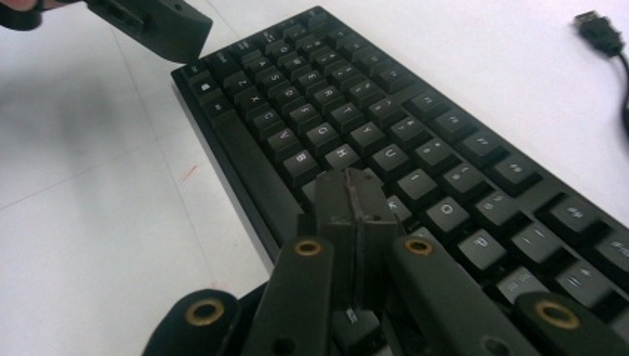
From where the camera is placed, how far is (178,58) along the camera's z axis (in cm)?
19.6

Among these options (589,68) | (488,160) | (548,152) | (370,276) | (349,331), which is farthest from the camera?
(589,68)

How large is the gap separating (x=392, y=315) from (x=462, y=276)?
22mm

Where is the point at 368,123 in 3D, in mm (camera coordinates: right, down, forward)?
(29, -29, 171)

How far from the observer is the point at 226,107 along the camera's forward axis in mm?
194

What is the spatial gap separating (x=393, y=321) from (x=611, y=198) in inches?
6.07

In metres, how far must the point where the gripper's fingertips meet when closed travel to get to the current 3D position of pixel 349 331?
0.048

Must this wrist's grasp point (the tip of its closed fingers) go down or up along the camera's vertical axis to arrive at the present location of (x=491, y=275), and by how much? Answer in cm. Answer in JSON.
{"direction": "down", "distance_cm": 2.9}

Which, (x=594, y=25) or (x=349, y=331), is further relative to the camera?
(x=594, y=25)

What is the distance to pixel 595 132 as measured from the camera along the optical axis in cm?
18.1

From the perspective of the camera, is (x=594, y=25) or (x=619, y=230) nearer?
(x=619, y=230)

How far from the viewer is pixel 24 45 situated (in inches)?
11.50

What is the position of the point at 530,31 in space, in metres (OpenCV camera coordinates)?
(0.162, -0.109, 0.238)

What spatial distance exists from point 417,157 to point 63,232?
19.2cm

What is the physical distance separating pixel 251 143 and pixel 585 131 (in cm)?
18.9

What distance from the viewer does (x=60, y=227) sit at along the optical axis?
176 millimetres

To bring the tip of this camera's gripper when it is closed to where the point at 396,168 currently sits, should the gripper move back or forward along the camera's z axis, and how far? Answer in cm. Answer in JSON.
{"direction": "forward", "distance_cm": 4.1}

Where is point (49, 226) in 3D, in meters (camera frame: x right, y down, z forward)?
(-0.146, 0.026, 0.177)

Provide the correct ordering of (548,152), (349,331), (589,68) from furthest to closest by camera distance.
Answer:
(589,68) → (548,152) → (349,331)

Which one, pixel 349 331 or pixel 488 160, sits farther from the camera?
pixel 488 160

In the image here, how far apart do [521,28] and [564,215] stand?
0.179 m

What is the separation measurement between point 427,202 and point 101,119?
0.728ft

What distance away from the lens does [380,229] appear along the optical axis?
0.079 metres

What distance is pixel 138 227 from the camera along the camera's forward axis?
0.563 feet

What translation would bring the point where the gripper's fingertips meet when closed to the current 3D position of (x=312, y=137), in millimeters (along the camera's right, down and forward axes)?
(-10, -30, 58)

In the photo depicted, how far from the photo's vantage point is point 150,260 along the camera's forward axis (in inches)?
6.30

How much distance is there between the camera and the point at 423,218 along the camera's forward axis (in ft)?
0.457
